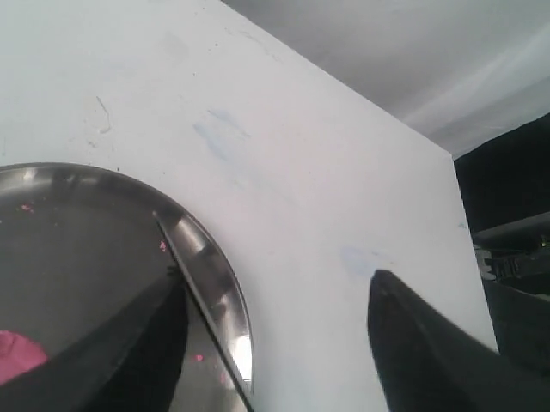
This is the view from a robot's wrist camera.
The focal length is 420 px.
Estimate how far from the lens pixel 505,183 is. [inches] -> 83 in.
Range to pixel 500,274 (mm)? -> 2230 mm.
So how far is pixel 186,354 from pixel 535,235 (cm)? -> 227 cm.
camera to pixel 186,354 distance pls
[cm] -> 32 cm.
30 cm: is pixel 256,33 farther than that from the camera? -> Yes.
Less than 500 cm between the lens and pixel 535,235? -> Yes.
